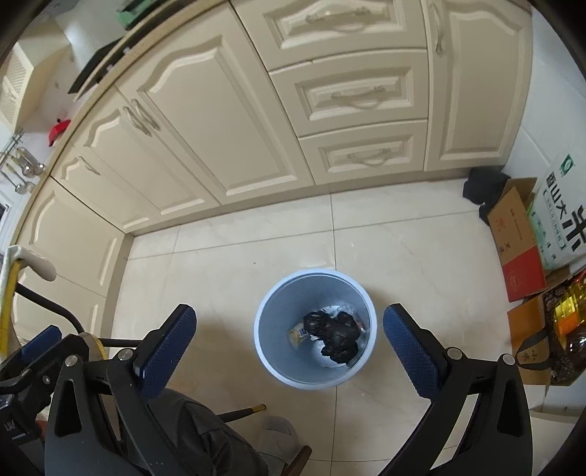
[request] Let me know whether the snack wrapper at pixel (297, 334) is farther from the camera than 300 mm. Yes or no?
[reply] yes
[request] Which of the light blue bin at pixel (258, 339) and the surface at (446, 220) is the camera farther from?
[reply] the surface at (446, 220)
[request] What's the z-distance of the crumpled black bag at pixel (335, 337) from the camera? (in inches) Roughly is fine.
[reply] about 21 in
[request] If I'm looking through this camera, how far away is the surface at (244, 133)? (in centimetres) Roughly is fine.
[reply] about 63 cm
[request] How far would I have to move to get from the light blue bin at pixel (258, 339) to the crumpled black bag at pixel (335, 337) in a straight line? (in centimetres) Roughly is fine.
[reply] about 21 cm
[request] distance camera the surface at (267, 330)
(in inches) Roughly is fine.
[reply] about 19 in
